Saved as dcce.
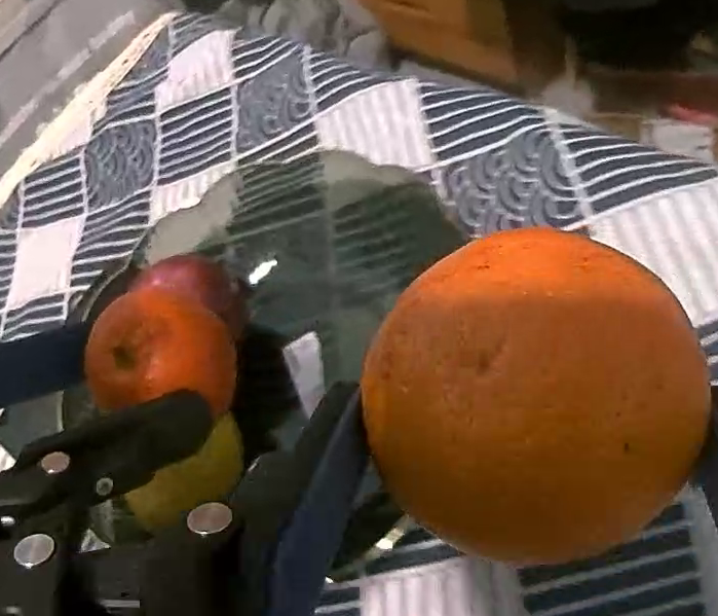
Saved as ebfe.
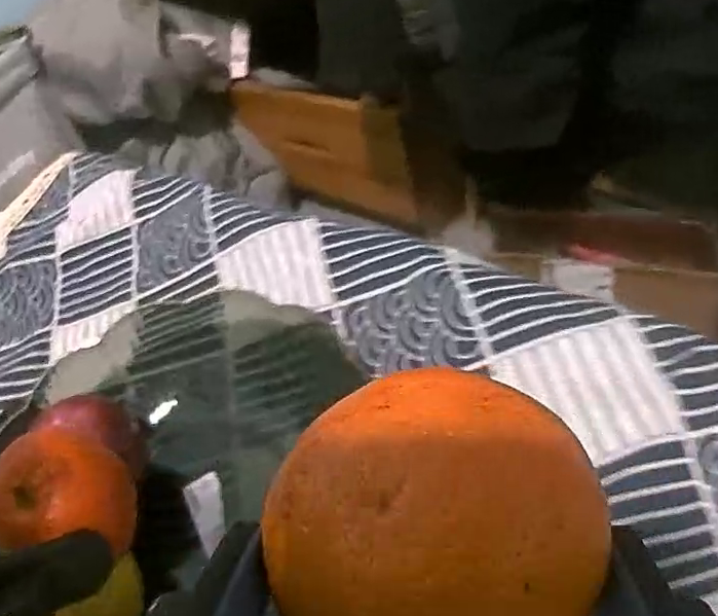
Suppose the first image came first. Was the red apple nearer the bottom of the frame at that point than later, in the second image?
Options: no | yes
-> no
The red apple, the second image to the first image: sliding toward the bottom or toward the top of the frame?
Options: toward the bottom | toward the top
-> toward the top
